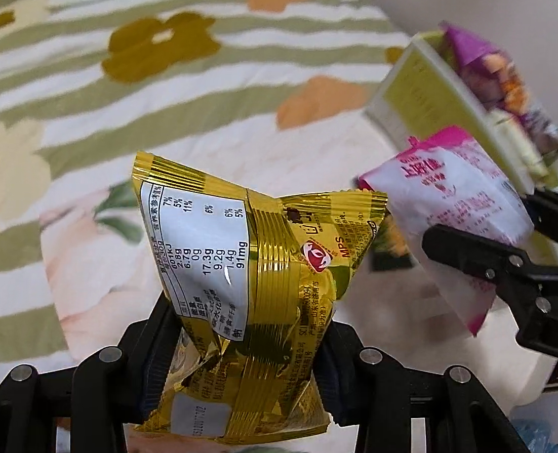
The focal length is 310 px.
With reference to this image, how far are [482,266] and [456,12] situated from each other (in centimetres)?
112.2

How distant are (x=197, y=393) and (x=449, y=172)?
0.505 ft

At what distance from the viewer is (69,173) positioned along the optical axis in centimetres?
40.4

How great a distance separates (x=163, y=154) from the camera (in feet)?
1.487

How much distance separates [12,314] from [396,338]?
0.490 meters

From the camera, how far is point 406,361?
252mm

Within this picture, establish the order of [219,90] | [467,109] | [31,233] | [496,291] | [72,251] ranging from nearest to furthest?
[496,291] < [72,251] < [467,109] < [31,233] < [219,90]

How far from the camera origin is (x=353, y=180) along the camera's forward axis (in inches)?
12.24

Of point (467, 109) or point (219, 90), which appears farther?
point (219, 90)

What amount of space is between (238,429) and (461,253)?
4.83 inches

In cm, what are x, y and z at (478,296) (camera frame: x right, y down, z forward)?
(9.9, 3.4, 12.8)

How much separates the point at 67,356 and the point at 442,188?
47.1 cm

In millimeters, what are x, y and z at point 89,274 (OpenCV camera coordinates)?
(-142, 37, 204)

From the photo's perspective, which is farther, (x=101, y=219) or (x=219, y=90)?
(x=219, y=90)

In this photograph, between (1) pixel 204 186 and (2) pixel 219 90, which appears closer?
(1) pixel 204 186

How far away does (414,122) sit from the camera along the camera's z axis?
0.304 m

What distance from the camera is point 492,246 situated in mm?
119

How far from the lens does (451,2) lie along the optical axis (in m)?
0.753

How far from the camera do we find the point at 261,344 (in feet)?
0.287

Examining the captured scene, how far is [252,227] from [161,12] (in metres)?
0.739

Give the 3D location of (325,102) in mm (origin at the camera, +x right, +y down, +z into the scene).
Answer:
(102, -258, 615)

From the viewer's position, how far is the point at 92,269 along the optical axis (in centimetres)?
20.6

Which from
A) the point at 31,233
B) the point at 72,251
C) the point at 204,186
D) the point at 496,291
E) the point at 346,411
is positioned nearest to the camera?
the point at 346,411
